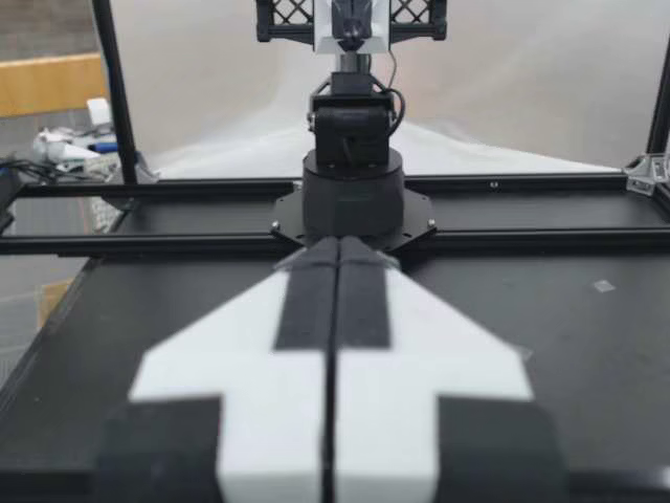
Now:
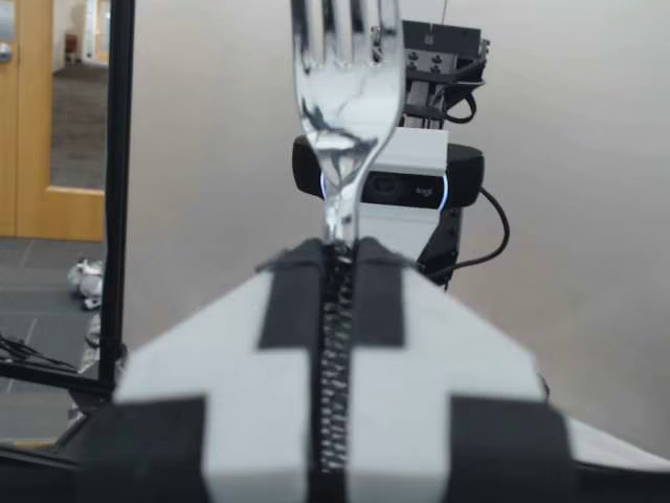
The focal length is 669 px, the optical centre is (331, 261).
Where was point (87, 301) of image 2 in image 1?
[59, 166]
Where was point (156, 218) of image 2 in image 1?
[140, 36]
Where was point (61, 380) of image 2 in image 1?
[92, 191]
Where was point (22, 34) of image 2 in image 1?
out of view
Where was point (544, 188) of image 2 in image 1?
out of view
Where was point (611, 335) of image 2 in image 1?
[536, 73]
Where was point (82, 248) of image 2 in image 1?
[36, 120]
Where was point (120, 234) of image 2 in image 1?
[114, 54]
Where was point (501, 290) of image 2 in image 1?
[442, 51]
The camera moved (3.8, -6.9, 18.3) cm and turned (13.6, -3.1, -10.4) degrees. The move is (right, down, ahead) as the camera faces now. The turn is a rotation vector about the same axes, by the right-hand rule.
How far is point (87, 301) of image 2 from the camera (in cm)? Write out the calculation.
Match in image 1: (59, 166)
Lens distortion: small
With the camera's turn undone = (59, 166) rotated by (-13.6, 3.1, 10.4) degrees = (110, 282)
Parallax in x = 110 - 87 = 23 px
Pixels from centre = 110 - 331 = -221 px
Depth = (focal length · move right - pixels from centre · move ahead) / parallax = (669 · 3.8 - (-221) · 18.3) / 23 = (2542.2 - (-4044.3)) / 23 = 6586.5 / 23 = 286.4 cm
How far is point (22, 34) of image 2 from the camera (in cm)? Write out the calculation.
Match in image 1: out of view, so can't triangulate
Depth ≈ 316.9 cm
